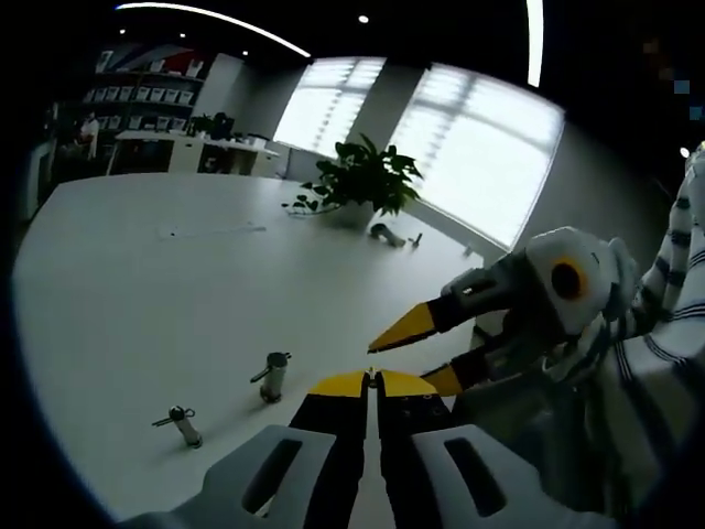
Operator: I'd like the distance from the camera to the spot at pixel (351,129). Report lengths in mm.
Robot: approximately 2686 mm
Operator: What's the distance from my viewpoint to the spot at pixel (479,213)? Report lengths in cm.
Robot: approximately 220 cm
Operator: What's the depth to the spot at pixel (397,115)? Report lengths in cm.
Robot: approximately 237 cm
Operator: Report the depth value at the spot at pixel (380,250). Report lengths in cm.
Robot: approximately 80 cm
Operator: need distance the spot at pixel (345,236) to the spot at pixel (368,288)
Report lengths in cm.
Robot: approximately 30 cm
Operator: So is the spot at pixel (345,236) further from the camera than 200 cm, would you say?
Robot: no
